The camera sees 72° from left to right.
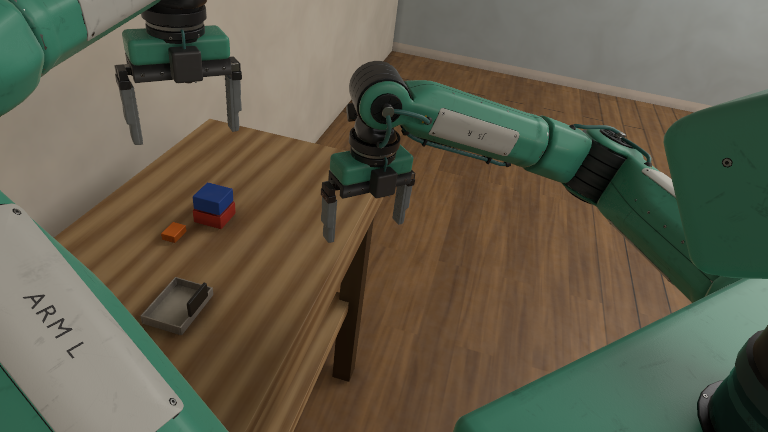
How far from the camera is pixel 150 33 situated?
589 millimetres

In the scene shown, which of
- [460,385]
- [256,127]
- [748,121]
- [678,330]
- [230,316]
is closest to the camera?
[748,121]

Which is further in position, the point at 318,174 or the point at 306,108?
the point at 306,108

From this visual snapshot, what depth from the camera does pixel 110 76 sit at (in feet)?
4.235

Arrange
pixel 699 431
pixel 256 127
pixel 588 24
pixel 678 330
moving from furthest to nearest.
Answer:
pixel 588 24 → pixel 256 127 → pixel 678 330 → pixel 699 431

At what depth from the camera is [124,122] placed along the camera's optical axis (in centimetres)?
138.2

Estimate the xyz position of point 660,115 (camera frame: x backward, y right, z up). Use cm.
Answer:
(-393.8, 205.8, 74.8)

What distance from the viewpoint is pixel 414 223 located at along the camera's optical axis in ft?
8.174

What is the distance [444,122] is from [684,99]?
408.3 centimetres

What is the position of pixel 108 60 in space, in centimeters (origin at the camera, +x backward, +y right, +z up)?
(-127.1, -66.2, 37.4)

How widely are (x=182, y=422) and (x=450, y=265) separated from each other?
206.1cm

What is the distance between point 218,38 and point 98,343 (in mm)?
459

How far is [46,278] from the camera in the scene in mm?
255

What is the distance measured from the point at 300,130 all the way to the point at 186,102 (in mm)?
1092

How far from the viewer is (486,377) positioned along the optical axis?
5.967ft

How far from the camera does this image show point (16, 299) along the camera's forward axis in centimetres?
24.2

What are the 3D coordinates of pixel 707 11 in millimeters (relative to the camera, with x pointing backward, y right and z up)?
(-3679, 2250, 1422)

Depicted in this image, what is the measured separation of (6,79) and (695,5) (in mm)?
4340

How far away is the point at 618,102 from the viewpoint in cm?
405.4

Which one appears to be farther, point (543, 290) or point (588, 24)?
point (588, 24)

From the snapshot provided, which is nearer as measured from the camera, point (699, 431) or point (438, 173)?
point (699, 431)

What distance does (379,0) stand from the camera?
3616 millimetres

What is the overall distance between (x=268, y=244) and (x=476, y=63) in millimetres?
3650
